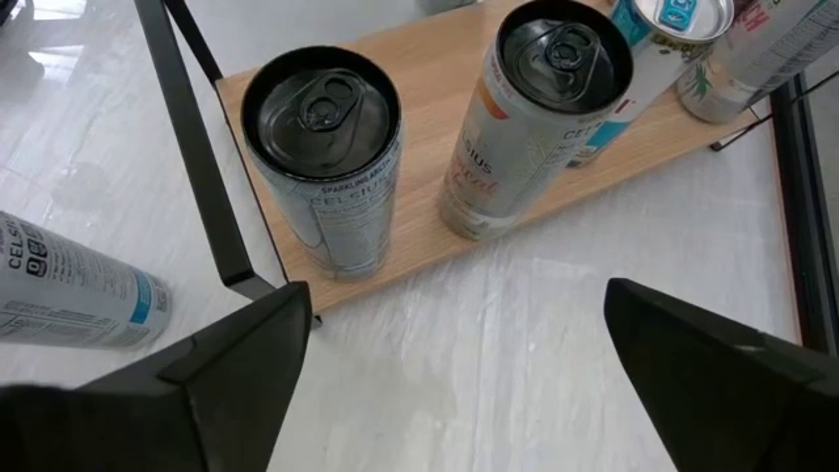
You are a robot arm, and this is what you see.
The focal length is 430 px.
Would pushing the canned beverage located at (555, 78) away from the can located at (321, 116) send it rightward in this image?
Yes.
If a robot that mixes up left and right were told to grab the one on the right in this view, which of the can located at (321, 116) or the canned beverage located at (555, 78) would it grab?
The can.
